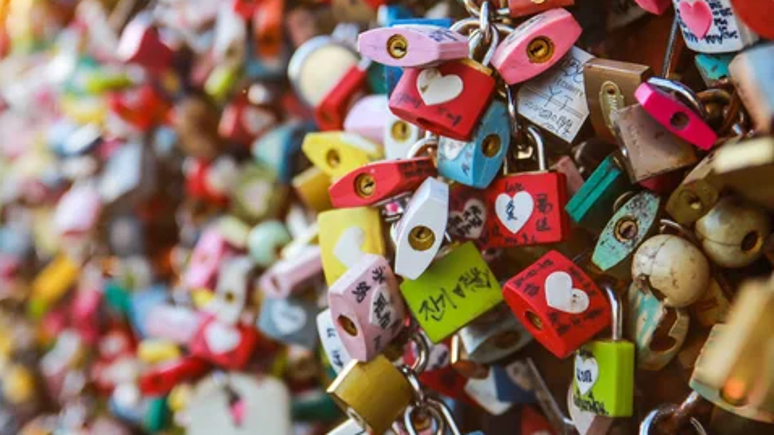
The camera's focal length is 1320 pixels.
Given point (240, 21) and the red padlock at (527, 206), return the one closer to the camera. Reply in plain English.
The red padlock at (527, 206) sits closer.
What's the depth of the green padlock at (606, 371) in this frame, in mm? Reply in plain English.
Estimated at 683 mm.
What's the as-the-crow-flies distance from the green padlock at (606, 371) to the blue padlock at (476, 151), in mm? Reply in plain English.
Estimated: 133 mm.
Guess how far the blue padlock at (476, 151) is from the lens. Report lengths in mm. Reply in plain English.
The depth is 715 mm.
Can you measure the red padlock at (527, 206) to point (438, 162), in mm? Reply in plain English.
About 57 mm apart.
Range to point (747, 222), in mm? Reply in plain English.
Its depth is about 646 mm.
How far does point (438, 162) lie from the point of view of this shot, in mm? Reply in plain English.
Looks like 736 mm.
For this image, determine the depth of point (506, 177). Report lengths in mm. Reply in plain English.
About 722 mm.
